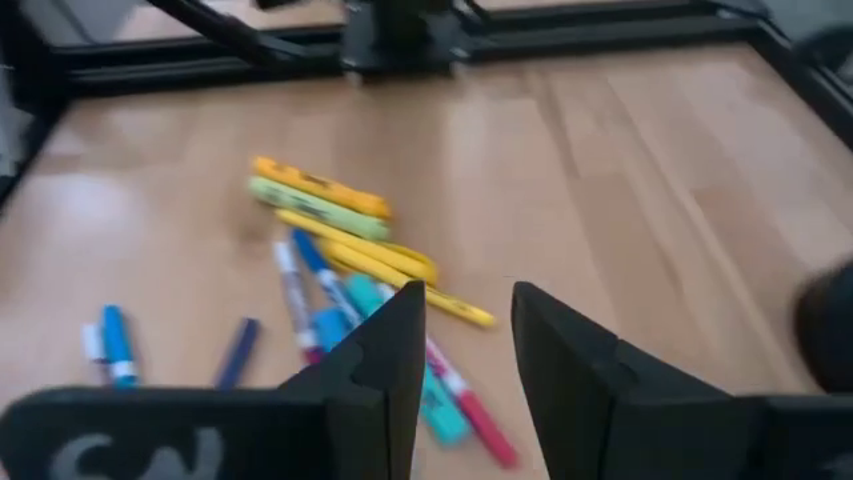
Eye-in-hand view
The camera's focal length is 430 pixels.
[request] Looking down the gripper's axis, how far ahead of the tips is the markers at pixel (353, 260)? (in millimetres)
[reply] 195
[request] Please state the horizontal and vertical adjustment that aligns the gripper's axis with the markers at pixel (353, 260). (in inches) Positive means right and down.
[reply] (-2.5, 2.7)
